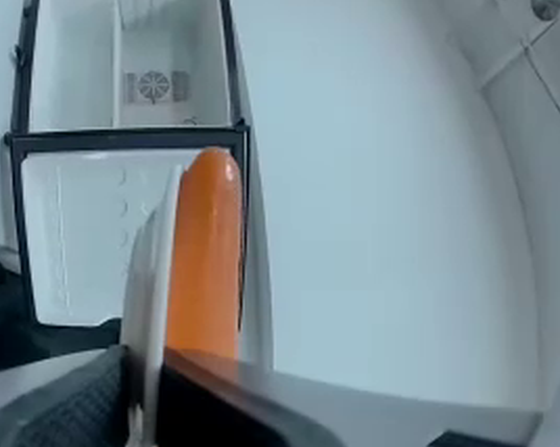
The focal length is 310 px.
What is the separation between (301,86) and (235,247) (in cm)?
134.1

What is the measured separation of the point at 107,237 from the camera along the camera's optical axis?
20.07 inches

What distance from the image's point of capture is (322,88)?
1.381m

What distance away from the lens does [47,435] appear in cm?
5.2

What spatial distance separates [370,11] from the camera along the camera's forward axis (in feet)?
6.372

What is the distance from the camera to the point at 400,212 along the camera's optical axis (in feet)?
4.274

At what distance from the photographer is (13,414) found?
0.153 feet

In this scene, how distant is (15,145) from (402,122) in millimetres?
1520

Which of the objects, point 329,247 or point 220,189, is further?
point 329,247

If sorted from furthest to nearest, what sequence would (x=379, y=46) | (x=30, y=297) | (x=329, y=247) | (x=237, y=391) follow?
(x=379, y=46) > (x=329, y=247) > (x=30, y=297) > (x=237, y=391)

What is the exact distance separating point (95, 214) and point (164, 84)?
0.446 meters

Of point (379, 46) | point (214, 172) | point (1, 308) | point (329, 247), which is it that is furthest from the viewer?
point (379, 46)

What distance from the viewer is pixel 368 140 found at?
136.5cm

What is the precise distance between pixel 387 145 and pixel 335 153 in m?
0.279

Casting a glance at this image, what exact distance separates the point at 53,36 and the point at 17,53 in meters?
0.133

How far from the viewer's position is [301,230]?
1123 mm

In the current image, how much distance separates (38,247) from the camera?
45.2cm

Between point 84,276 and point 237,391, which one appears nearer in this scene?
point 237,391

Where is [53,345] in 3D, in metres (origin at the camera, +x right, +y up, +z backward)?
(-0.608, -0.382, -0.721)

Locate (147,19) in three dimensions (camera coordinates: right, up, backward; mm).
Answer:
(-305, 543, -682)

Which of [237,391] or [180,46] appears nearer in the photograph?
[237,391]

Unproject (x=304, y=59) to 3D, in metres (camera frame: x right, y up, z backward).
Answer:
(0.154, 0.750, -1.440)

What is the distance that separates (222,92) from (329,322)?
797 mm
